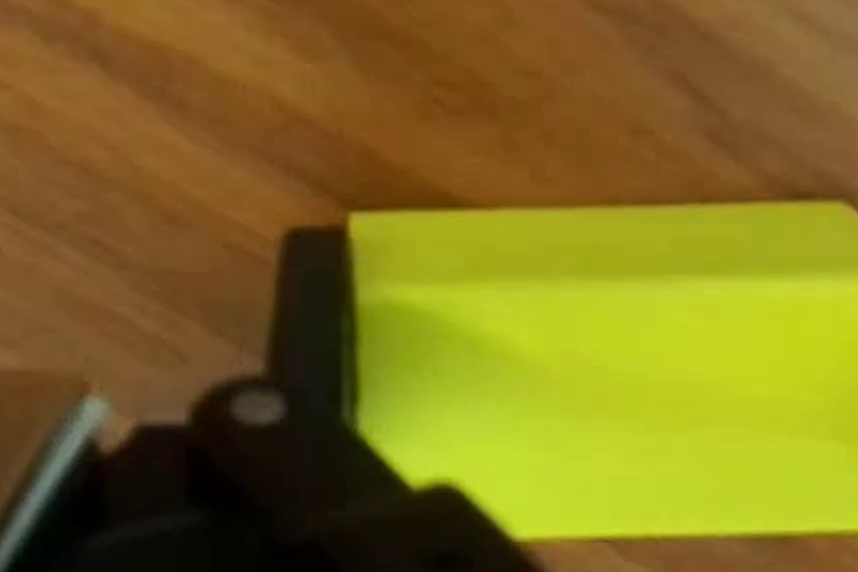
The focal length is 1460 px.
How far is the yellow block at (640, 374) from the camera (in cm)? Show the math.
Actual span ≈ 3.7 cm
Edges: (638, 207), (643, 536)
Span in the image = √((643 - 638)² + (536 - 207)²) = 329 px
Distance = focal length × actual span / span in the image = 1460 × 3.7 / 329 = 16.4 cm
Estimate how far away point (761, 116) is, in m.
0.172
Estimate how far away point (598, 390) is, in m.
0.151
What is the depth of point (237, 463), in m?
0.112
